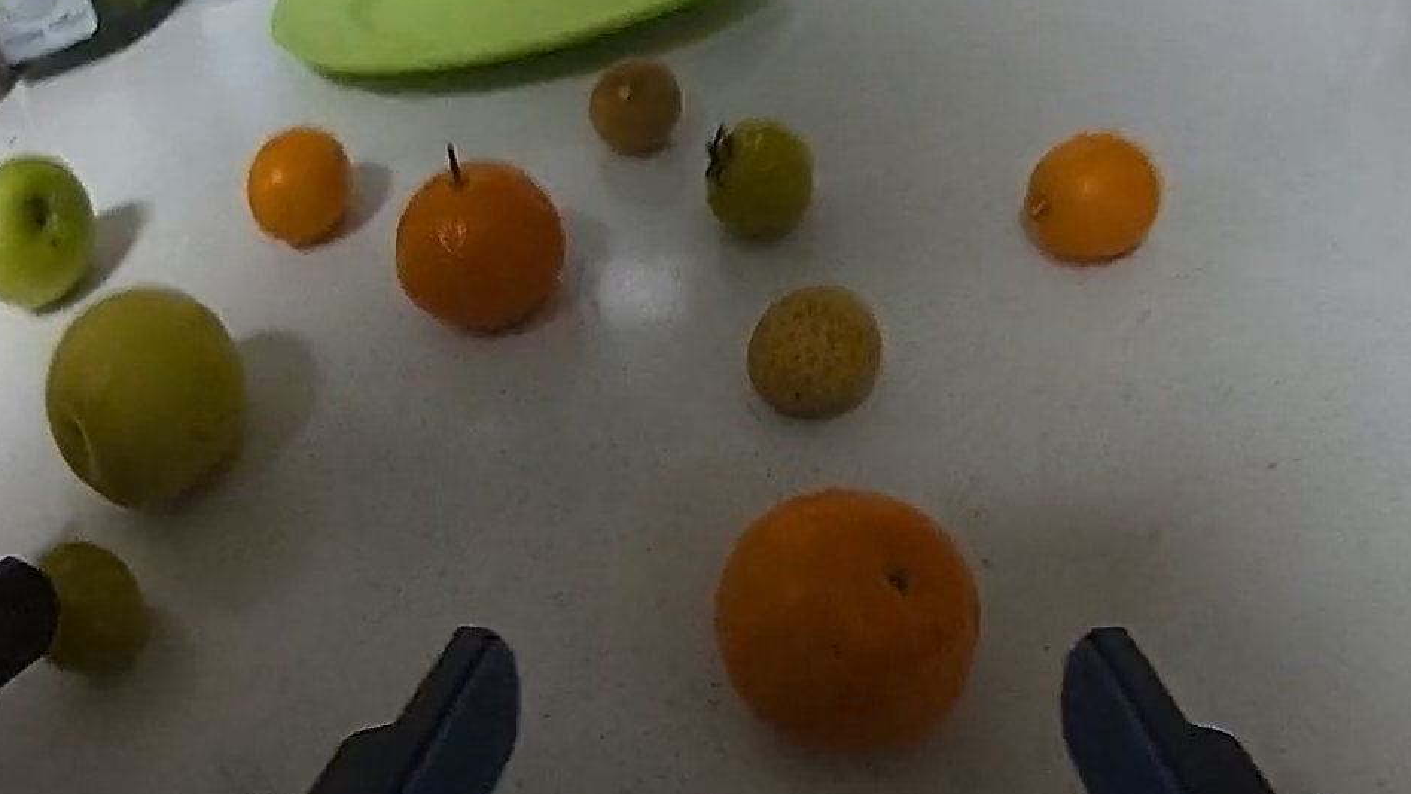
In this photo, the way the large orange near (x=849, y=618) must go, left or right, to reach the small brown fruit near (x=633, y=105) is left.
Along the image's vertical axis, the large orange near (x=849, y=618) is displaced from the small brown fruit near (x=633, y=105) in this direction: down.
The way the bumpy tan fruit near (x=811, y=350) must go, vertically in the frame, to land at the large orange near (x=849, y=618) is down.
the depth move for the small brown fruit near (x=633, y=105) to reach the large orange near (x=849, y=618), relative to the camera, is closer
